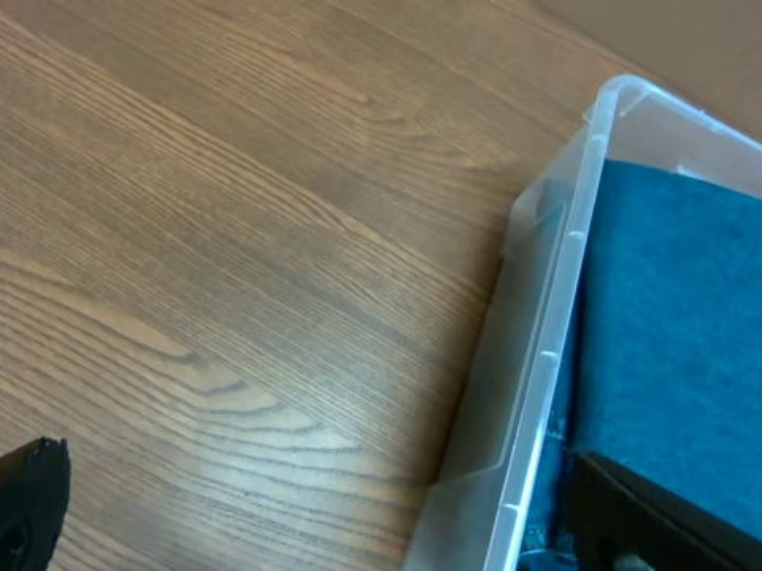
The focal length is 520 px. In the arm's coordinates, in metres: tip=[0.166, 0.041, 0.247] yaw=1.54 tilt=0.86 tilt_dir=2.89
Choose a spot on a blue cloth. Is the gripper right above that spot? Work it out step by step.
Blue cloth: pixel (696, 387)
Where the gripper would land: (210, 480)
Gap right in the image ~ 0.258 m
Gap up in the image ~ 0.051 m
Image right, in the arm's axes = (cos(yaw), sin(yaw)) = (cos(1.54), sin(1.54)) = (0.031, 1.000)
Image up, in the arm's axes = (-sin(yaw), cos(yaw)) = (-1.000, 0.031)
Move = gap right * image right + gap up * image up = 0.258 * (0.031, 1.000) + 0.051 * (-1.000, 0.031) = (-0.043, 0.260) m
Goal = tip + move = (0.166, 0.041) + (-0.043, 0.260) = (0.123, 0.301) m
Distance to move = sqrt((-0.043)**2 + 0.260**2) = 0.264 m
Lined up (within 0.02 m)? 0.264 >= 0.02, so no
